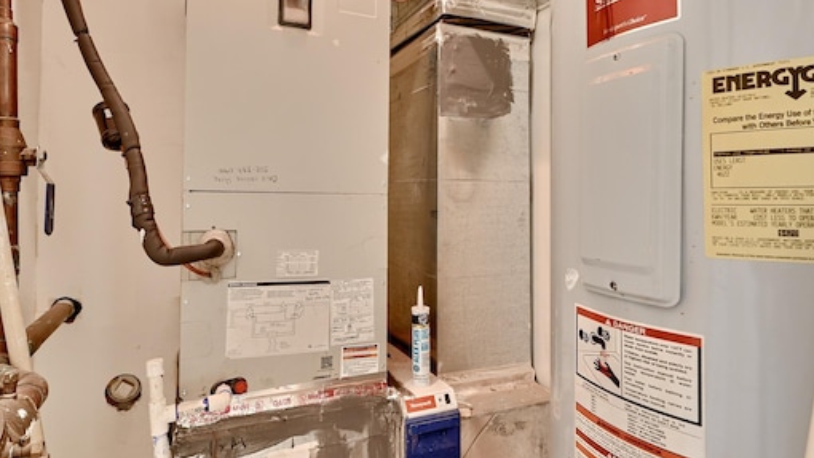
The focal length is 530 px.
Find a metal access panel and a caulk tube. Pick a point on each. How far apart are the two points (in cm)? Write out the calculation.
Metal access panel: pixel (284, 166), depth ≈ 123.9 cm
Caulk tube: pixel (420, 342), depth ≈ 135.9 cm
Offset in the image plane ≈ 55.0 cm
Depth offset = 135.9 − 123.9 = 12.0 cm
Straight-line distance = √(offset in the image plane² + depth offset²) = √(55.0² + 12.0²) = 56.3 cm
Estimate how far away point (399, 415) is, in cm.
127.4
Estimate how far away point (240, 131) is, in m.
1.21
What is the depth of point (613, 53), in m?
0.74
